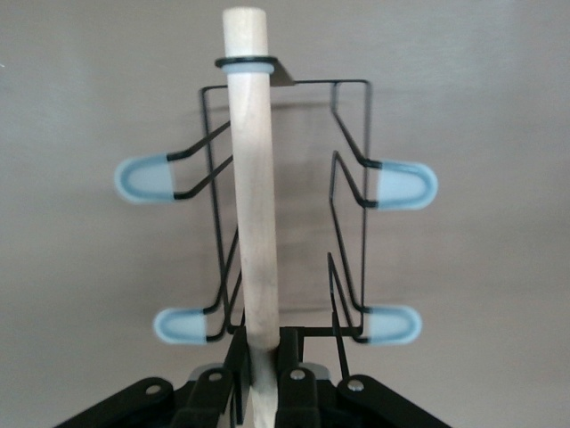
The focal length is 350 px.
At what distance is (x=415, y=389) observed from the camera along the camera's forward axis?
1.432ft

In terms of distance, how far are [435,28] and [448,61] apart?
0.111 feet

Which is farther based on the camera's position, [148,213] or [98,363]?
[98,363]

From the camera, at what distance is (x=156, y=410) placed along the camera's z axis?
0.344 ft

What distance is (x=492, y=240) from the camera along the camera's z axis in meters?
0.379

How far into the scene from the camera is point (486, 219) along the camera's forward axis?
1.224ft

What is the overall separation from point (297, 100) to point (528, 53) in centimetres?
22.5

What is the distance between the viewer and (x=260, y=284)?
132mm

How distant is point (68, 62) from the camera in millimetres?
346

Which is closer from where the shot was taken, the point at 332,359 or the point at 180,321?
the point at 180,321

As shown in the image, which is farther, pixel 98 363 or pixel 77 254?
pixel 98 363

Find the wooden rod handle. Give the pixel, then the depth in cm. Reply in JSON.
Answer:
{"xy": [253, 191], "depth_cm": 12.1}

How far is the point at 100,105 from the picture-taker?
356 millimetres

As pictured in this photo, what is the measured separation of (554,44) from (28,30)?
20.03 inches

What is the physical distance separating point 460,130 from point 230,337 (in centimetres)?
34.9

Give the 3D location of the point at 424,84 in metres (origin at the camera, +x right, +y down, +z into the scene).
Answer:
(0.135, -0.132, 0.339)

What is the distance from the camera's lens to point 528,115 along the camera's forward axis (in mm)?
343

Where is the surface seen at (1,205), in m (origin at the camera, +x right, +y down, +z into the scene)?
(-0.326, -0.014, 0.390)
